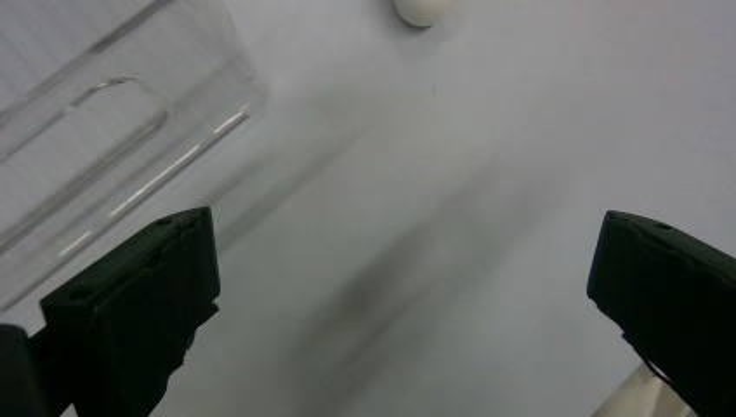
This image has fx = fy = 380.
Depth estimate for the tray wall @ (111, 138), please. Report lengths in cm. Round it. 16 centimeters
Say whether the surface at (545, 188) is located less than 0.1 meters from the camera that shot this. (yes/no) no
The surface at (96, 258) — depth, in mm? 156 millimeters
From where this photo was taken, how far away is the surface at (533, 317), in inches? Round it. 6 inches
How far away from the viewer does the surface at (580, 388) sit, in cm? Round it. 16 centimeters
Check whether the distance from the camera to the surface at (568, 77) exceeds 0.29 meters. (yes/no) no
